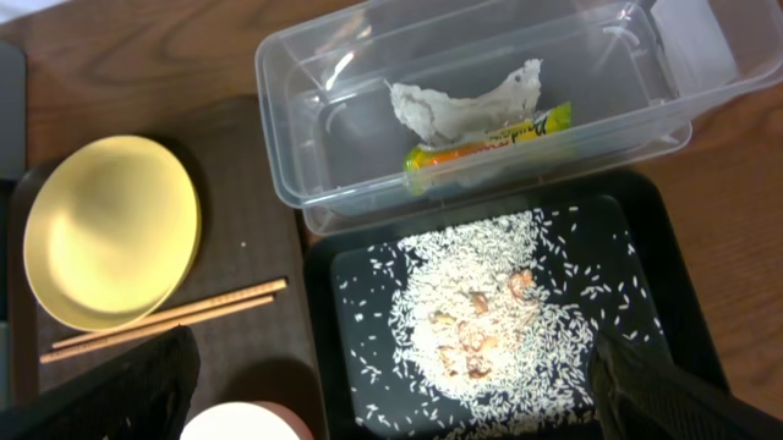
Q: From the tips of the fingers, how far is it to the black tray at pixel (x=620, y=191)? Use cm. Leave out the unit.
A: 28.3
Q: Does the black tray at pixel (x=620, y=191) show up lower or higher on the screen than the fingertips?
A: higher
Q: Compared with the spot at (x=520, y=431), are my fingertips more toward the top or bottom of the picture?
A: top
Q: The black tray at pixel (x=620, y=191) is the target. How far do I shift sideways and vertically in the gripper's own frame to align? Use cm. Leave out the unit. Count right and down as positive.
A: [17.9, 3.7]
